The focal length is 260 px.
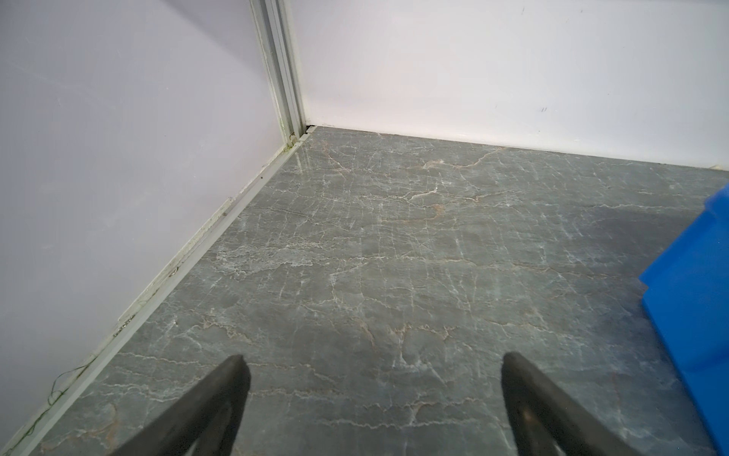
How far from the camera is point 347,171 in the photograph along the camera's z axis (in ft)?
1.144

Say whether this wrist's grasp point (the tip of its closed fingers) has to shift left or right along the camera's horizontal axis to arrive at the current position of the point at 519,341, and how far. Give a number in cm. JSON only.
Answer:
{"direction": "right", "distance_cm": 11.2}

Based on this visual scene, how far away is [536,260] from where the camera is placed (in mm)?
239

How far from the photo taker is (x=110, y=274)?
0.243m

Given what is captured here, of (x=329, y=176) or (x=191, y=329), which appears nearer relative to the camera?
(x=191, y=329)

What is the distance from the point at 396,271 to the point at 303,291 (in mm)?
85

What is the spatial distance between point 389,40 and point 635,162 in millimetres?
368

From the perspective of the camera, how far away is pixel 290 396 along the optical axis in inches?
6.69

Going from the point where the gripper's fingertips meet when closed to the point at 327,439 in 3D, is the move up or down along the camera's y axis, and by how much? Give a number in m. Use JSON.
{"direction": "down", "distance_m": 0.070}

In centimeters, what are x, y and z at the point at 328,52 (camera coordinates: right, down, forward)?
(-6.3, -24.8, 39.7)

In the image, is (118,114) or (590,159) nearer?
(118,114)

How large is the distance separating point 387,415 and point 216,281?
179mm

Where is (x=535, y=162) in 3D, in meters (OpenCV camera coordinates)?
(0.226, -0.079, 0.350)

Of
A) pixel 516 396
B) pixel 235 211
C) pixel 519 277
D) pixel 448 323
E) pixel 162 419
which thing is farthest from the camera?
pixel 235 211

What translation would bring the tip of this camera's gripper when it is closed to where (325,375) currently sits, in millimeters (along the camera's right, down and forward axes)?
(-29, 47, 84)

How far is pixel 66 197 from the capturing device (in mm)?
207

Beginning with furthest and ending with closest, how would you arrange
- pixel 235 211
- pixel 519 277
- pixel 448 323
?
pixel 235 211, pixel 519 277, pixel 448 323

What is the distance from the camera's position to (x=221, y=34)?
319 mm

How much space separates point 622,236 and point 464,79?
26.4cm

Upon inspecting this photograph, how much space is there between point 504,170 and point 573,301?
17.9 centimetres

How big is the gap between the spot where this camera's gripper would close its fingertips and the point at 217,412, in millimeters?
49

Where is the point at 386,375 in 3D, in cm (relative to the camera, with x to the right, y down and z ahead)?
(1.2, 9.7, 17.7)

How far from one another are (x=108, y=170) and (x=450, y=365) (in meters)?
0.326

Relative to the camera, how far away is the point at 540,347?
186mm

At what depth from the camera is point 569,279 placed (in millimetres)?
224

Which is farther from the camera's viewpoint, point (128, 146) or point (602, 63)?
point (602, 63)

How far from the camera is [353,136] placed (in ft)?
1.364
